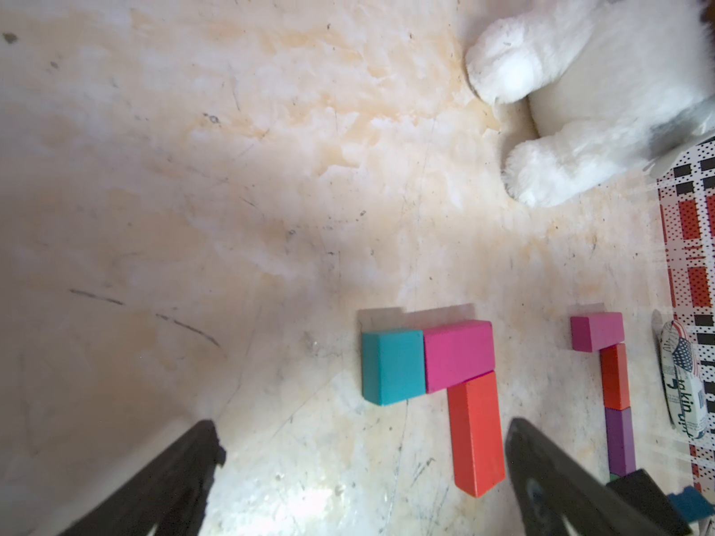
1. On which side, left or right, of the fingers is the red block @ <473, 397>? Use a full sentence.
To grasp the red block @ <473, 397>, the jaws have to slide right.
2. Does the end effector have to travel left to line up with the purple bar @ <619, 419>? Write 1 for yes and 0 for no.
0
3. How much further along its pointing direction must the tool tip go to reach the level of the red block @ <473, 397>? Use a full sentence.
Along the tool axis, the red block @ <473, 397> sits beyond the tool tip by 5.9 cm.
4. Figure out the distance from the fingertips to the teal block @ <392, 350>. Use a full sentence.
From the end effector fingertips to the teal block @ <392, 350> it is 5.0 cm.
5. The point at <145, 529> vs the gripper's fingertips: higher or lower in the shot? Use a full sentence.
The point at <145, 529> is lower in the shot.
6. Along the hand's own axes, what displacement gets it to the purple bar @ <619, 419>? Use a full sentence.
In the end effector's own frame, reaching the purple bar @ <619, 419> takes a move of 25.9 cm right, 17.5 cm down and 13.8 cm forward.
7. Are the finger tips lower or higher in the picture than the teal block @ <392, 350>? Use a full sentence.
The finger tips are lower in the picture.
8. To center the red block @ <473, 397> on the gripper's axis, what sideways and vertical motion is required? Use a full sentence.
To line the gripper up with the red block @ <473, 397> in its own frame, it should move 6.5 cm right and 5.2 cm down.
